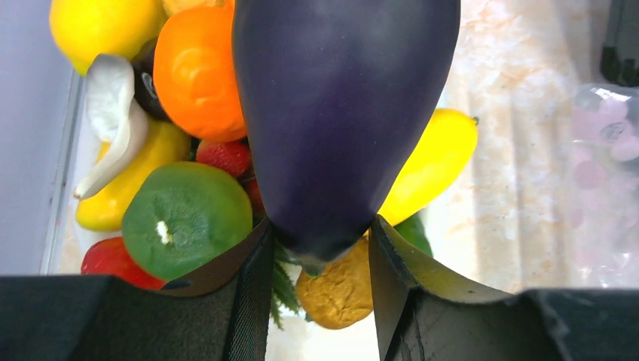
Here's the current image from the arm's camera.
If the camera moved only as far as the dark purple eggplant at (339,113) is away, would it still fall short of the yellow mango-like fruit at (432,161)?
yes
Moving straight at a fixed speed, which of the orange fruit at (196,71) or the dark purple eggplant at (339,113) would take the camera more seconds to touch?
the orange fruit
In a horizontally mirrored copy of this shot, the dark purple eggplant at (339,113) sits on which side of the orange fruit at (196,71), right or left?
left
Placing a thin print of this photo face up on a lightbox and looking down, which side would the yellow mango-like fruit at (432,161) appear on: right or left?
right
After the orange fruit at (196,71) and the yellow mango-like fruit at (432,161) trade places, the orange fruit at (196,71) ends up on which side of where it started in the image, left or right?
right
